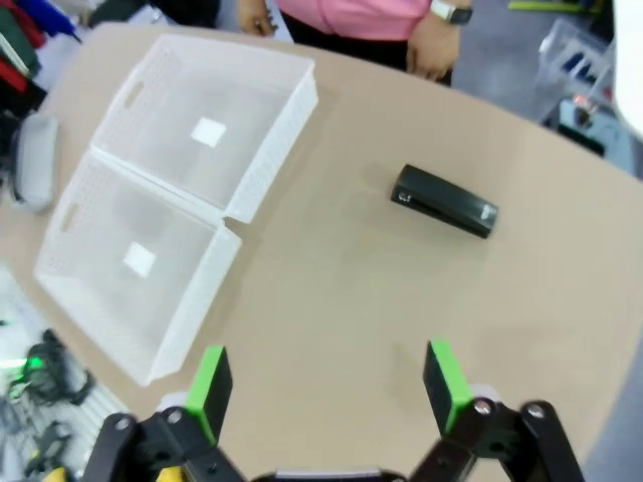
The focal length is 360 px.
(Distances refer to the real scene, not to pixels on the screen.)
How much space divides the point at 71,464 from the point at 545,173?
106.3cm

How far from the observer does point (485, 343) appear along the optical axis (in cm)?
35.9

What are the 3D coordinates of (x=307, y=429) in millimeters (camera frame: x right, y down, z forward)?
(-17, 208, 385)

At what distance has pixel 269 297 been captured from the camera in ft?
1.397

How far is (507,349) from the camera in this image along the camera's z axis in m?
0.351

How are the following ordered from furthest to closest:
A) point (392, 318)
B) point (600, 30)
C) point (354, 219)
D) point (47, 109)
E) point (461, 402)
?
point (600, 30), point (47, 109), point (354, 219), point (392, 318), point (461, 402)

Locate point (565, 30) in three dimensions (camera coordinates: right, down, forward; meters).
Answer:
(1.128, -1.011, 1.202)

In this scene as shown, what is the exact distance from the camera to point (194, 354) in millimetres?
434

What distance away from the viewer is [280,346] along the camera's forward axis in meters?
0.411

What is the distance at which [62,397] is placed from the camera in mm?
616

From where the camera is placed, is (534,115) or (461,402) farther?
(534,115)

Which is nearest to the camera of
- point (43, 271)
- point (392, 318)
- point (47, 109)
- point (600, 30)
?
point (392, 318)

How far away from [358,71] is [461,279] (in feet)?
1.000

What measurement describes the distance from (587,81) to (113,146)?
172.7 cm

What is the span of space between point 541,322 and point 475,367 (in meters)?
0.089

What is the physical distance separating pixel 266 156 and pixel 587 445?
1.678ft

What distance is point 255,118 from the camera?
0.477 m

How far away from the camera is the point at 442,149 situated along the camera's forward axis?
0.412 m

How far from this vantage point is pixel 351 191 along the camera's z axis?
16.84 inches

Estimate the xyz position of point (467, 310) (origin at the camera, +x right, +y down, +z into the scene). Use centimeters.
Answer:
(15.7, 6.8, 37.1)

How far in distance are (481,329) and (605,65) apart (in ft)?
5.489

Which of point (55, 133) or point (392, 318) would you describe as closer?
point (392, 318)

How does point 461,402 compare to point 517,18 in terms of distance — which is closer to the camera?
point 461,402
